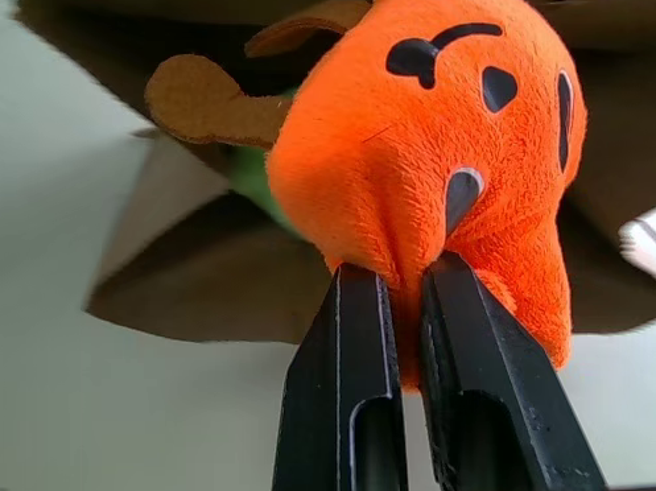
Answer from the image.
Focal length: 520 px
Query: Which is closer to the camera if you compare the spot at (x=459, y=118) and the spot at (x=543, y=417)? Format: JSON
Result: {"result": "spot at (x=543, y=417)"}
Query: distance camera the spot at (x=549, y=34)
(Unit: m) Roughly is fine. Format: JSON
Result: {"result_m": 0.11}
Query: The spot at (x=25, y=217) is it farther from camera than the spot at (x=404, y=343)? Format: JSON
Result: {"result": true}
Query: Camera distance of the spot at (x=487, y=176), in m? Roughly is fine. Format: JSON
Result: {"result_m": 0.10}
